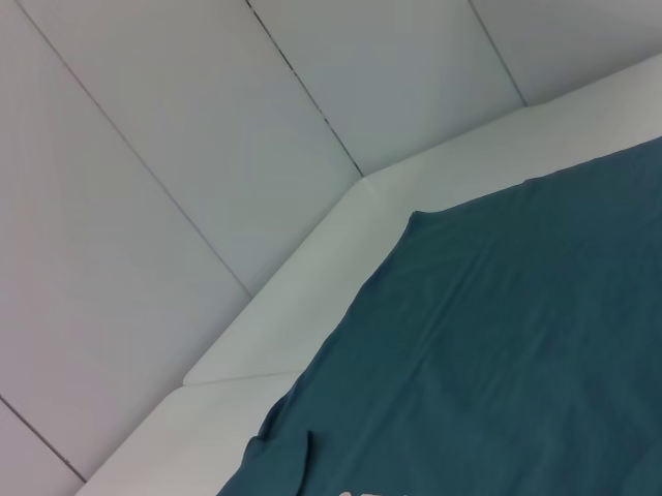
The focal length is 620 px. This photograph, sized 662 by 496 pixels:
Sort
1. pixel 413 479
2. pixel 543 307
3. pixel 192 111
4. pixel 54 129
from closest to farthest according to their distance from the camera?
pixel 413 479
pixel 543 307
pixel 54 129
pixel 192 111

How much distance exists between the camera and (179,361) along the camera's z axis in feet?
3.276

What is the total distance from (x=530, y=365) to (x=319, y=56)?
2.956 feet

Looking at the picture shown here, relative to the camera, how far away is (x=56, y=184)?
0.920 meters

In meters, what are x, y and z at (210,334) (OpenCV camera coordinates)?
(-0.210, 0.139, 1.048)

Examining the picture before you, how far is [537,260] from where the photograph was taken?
61.1 centimetres

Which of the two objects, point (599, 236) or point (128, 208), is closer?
point (599, 236)

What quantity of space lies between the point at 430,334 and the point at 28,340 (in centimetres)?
55.9

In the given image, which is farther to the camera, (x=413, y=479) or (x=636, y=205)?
(x=636, y=205)

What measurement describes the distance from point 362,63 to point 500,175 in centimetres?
44.2

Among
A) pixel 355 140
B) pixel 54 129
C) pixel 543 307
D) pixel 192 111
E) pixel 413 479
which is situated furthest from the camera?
pixel 355 140

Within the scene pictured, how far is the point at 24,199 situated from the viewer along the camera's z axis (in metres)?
0.885

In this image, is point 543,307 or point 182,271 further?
point 182,271

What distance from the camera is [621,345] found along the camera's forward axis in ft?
1.447

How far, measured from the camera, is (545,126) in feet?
3.024

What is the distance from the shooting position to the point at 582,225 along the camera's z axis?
614 mm

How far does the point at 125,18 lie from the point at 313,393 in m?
0.742

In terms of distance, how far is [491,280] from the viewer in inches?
24.92

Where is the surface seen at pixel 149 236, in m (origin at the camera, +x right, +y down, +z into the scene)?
(-0.299, -0.024, 1.005)

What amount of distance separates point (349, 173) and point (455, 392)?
0.891 metres

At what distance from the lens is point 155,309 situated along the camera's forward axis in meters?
0.989

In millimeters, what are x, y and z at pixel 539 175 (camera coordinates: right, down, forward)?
(253, -95, 788)

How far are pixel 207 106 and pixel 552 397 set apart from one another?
87.5 centimetres
